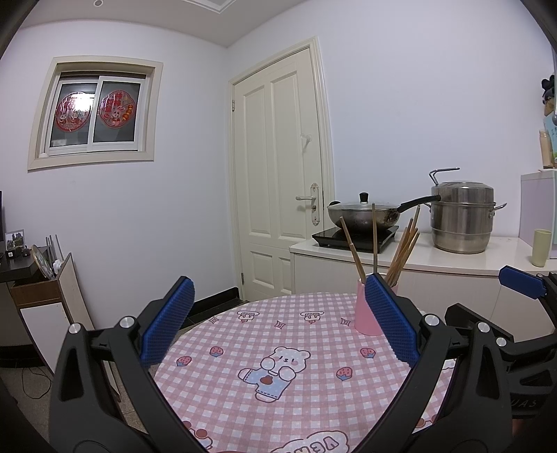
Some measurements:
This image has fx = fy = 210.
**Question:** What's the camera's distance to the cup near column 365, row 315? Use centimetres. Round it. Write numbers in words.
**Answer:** thirty-five centimetres

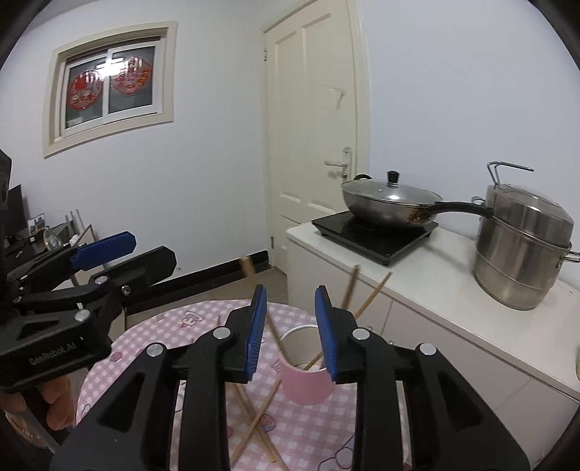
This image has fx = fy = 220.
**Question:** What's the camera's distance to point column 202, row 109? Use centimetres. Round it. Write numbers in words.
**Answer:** one hundred thirty-one centimetres

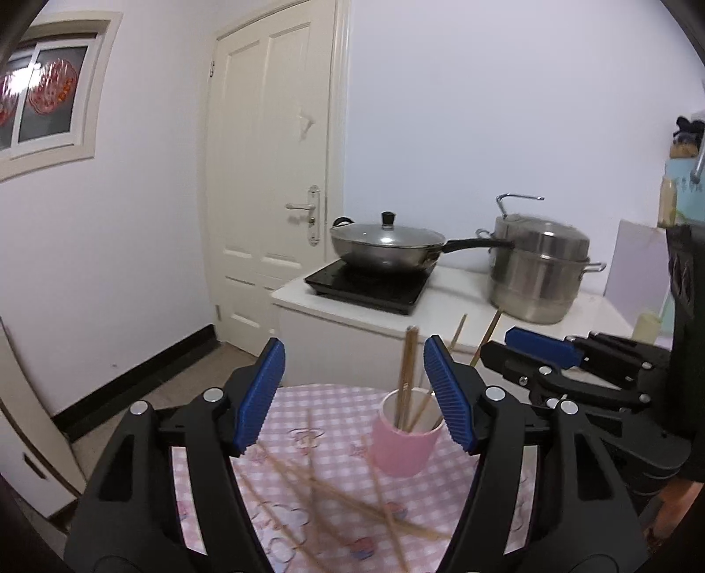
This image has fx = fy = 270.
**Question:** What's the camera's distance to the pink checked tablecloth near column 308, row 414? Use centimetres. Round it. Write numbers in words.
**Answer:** thirty-nine centimetres

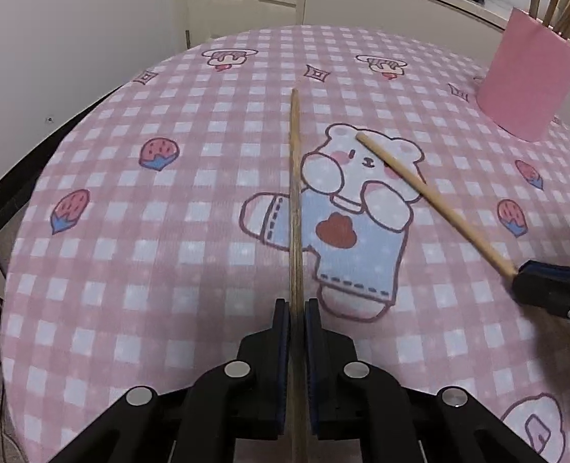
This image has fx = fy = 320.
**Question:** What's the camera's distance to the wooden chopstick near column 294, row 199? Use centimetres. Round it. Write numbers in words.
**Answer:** sixteen centimetres

